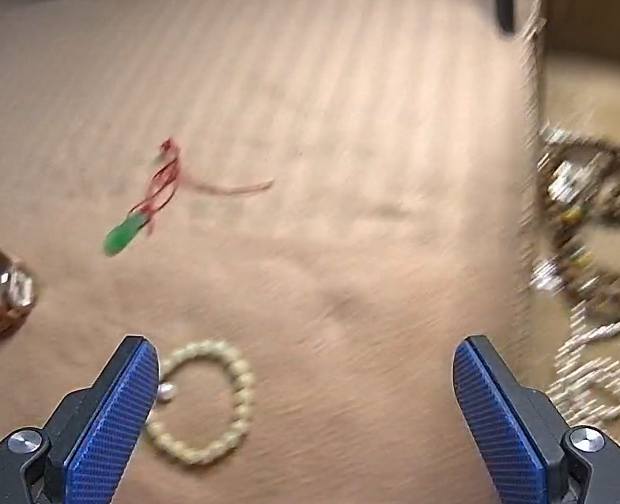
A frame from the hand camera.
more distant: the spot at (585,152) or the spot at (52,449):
the spot at (585,152)
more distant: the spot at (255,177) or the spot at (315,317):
the spot at (255,177)
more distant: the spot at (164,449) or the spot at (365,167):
the spot at (365,167)
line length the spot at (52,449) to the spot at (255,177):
0.220 metres
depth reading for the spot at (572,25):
0.246 metres
